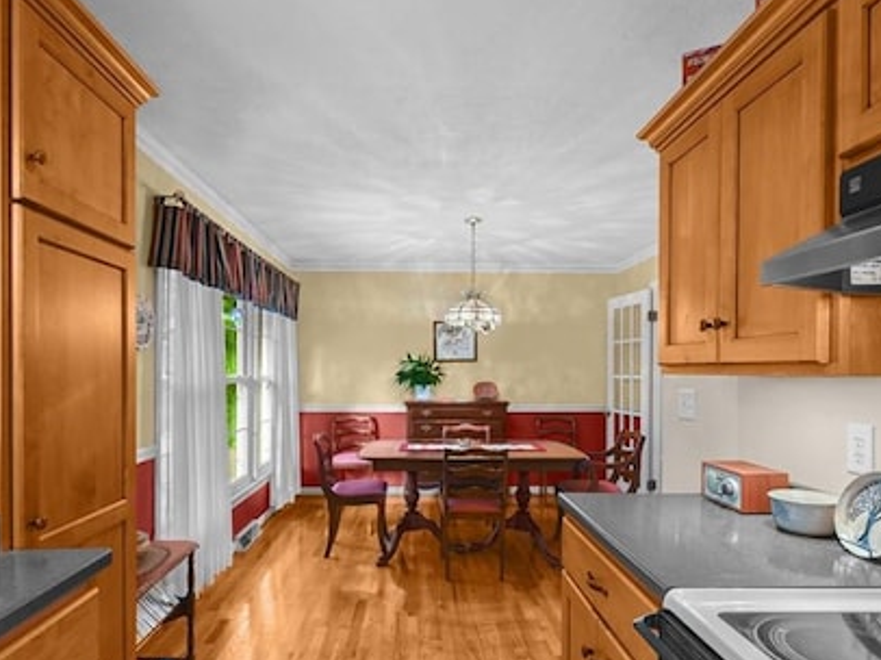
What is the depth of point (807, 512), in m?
1.506
